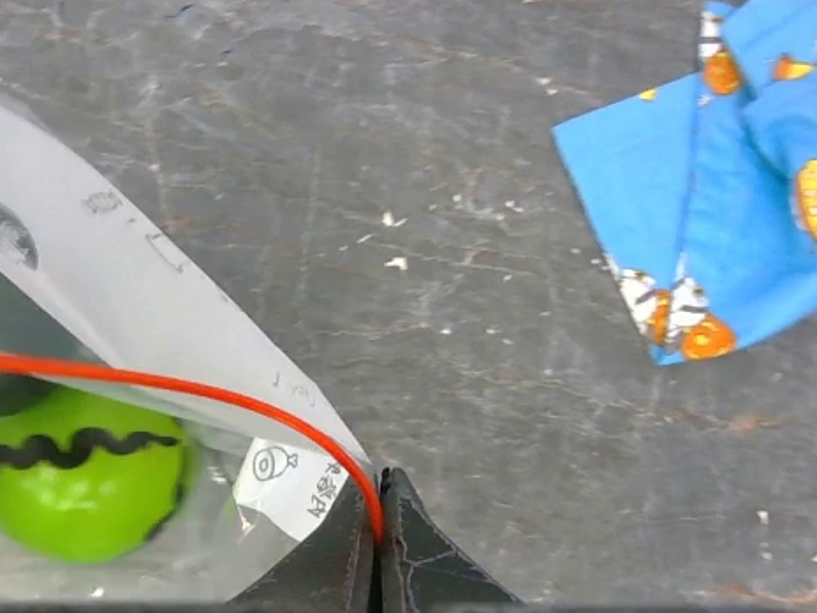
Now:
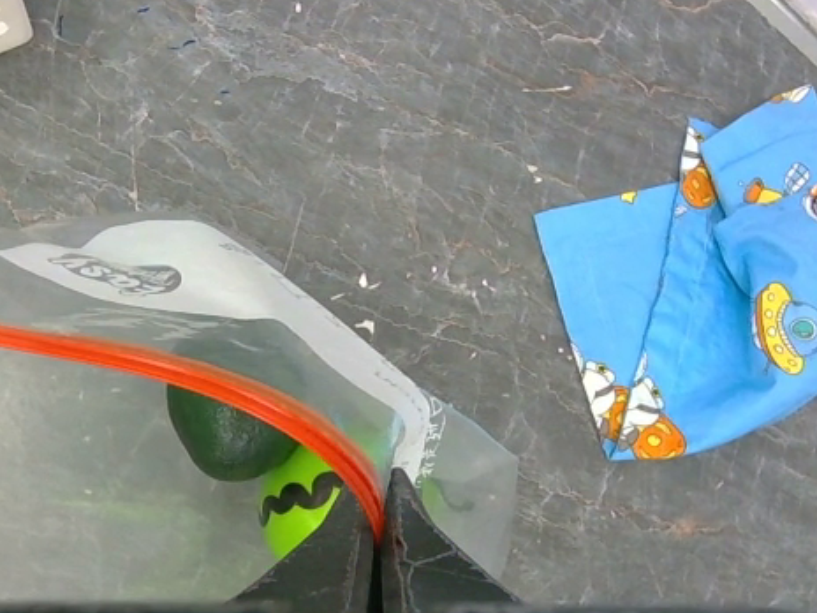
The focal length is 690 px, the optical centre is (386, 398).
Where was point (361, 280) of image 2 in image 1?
[386, 219]
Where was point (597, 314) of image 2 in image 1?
[629, 220]
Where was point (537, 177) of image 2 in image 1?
[551, 89]
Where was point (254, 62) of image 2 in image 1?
[251, 17]
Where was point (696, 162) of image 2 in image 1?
[716, 47]
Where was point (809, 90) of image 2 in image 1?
out of view
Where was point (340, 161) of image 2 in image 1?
[349, 103]
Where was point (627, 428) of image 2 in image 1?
[673, 331]
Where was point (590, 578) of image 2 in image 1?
[652, 485]
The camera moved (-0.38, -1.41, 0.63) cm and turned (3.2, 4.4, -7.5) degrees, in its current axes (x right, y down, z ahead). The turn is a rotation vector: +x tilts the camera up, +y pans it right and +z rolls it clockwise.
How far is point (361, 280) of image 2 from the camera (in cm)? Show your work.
Match in image 1: (386, 219)
Lens distortion: small
Corrected for the turn = (386, 219) rotated by (-3.2, -4.4, 7.5) degrees = (354, 257)
Shift in y = 257 - 280 = -23 px
Pixels from centre = 257 - 398 = -141 px
Depth = (focal length * move down - pixels from centre * move ahead) / shift = (690 * (-1.41) - (-141) * 0.63) / (-23) = (-972.9 - (-88.83)) / (-23) = -884.07 / (-23) = 38.4 cm
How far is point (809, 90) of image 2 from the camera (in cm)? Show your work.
Match in image 1: out of view, so can't triangulate
Depth: about 47.2 cm
